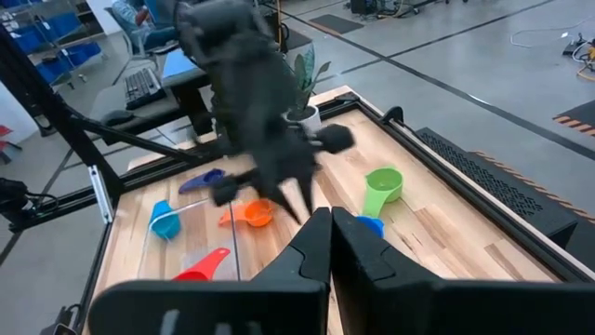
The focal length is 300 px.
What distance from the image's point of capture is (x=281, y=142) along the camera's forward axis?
1.042 feet

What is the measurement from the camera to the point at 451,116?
2545 millimetres

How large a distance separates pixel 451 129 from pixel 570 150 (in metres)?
0.74

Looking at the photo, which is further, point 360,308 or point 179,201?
point 179,201

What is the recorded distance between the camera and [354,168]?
2.356 ft

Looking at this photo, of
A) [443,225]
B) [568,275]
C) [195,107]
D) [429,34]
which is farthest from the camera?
[429,34]

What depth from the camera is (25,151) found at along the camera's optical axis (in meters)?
3.68

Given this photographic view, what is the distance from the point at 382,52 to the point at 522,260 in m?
4.06

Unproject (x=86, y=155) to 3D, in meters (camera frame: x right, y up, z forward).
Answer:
(-0.541, 0.036, 0.758)

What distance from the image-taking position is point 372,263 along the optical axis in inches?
2.59

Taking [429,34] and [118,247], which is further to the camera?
[429,34]

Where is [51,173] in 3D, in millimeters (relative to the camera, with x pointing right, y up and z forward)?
(-2530, -36, 3038)

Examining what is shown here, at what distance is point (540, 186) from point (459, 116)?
0.92m

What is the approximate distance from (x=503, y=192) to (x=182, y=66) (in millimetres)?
1213

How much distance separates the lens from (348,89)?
1033 mm

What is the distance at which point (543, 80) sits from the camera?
2.66m

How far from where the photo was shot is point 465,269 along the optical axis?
467 mm

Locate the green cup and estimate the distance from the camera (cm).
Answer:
[382, 187], 61.2 cm
